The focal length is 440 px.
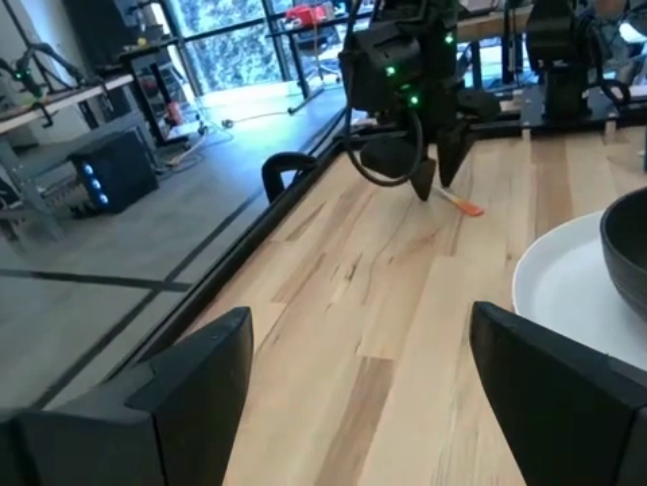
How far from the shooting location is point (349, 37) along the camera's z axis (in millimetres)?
432

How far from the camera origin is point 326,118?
417.8 centimetres

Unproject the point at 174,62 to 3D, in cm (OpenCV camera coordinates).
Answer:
(-164.4, -198.2, 479.2)

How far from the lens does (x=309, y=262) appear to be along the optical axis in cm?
50.8

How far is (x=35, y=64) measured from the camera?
11.008 ft

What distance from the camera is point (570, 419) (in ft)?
0.23

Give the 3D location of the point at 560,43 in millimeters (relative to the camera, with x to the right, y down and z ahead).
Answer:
(306, -257, 567)

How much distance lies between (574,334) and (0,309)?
292.0 centimetres

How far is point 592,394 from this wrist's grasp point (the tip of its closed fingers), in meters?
0.06

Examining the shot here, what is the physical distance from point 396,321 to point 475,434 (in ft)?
0.41

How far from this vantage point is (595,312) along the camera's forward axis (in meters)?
0.34

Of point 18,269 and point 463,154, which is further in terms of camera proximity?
point 18,269

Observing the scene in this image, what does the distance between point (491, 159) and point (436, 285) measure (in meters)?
0.29

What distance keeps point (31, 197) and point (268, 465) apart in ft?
11.16

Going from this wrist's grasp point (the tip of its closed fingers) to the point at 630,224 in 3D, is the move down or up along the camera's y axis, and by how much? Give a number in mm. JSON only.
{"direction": "up", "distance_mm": 34}

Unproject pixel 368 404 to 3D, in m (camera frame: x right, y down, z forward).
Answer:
(0.033, 0.120, 0.323)

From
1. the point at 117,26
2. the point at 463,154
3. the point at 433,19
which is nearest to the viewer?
the point at 433,19

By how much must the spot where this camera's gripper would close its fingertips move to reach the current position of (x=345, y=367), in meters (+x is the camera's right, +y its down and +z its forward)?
(0.009, 0.082, 0.249)

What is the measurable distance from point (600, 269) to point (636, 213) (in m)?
0.07

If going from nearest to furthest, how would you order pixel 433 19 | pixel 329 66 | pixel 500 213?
1. pixel 433 19
2. pixel 500 213
3. pixel 329 66

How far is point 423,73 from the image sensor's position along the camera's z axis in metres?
0.47

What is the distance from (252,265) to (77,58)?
14.305ft

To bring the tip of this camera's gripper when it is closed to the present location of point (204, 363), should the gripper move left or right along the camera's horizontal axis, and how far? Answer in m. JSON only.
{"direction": "left", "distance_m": 0.029}

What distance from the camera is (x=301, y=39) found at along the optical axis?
469.0 cm

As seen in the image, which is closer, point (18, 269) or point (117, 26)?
point (18, 269)

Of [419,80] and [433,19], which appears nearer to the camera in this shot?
[433,19]

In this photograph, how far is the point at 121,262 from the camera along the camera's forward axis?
8.440ft
